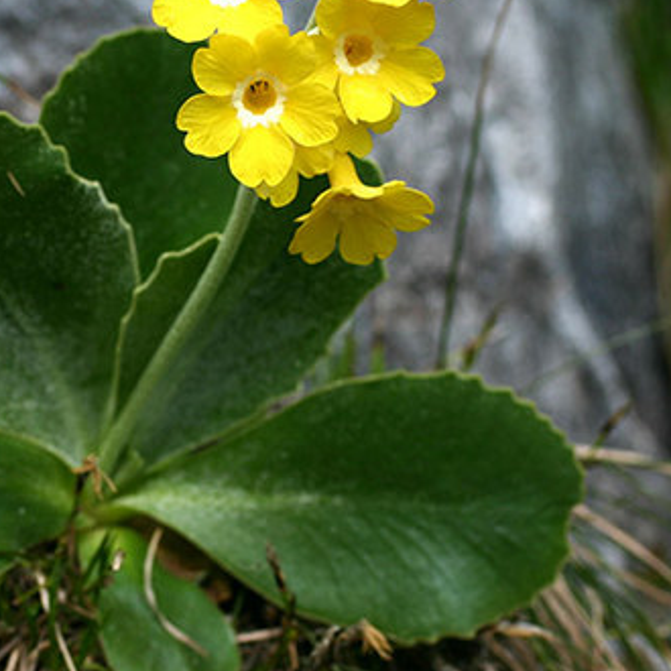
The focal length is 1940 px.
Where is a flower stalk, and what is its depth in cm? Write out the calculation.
Location: (177, 334)
Opposite edges: (102, 470), (255, 194)
Apparent span = sqrt((255 - 102)^2 + (470 - 194)^2) = 316 px
True span ≈ 4.6 cm
Depth = focal length * true span / apparent span = 1940 * 4.6 / 316 = 28.2 cm
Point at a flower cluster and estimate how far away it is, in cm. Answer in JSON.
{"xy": [312, 66], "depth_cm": 24.2}
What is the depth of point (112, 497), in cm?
30.3
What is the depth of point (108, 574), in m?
0.291
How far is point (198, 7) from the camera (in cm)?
24.4
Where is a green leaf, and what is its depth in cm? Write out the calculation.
Location: (383, 505)
Opposite edges: (114, 501), (574, 501)
Apparent span = 574 - 114 = 460 px
True span ≈ 7.1 cm
Depth = focal length * true span / apparent span = 1940 * 7.1 / 460 = 29.9 cm
